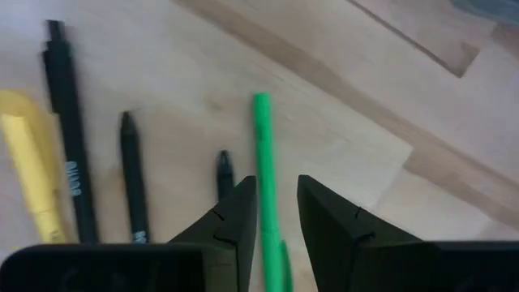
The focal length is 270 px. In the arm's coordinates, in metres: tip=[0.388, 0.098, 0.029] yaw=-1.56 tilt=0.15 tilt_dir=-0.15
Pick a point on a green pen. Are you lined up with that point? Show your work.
Green pen: pixel (263, 154)
Going straight down, the gripper lands at: (274, 165)
Offset right in the image ≈ -0.006 m
Offset up in the image ≈ 0.006 m
Image right, in the arm's axes = (cos(yaw), sin(yaw)) = (cos(-1.56), sin(-1.56)) = (0.011, -1.000)
Image up, in the arm's axes = (-sin(yaw), cos(yaw)) = (1.000, 0.011)
Move = offset right × image right + offset up × image up = -0.006 × (0.011, -1.000) + 0.006 × (1.000, 0.011) = (0.006, 0.006) m
New position = tip + move = (0.388, 0.098) + (0.006, 0.006) = (0.394, 0.104) m
Distance to move = √(0.006² + 0.006²) = 0.008 m
Lined up (within 0.02 m)? 0.008 < 0.02, so yes
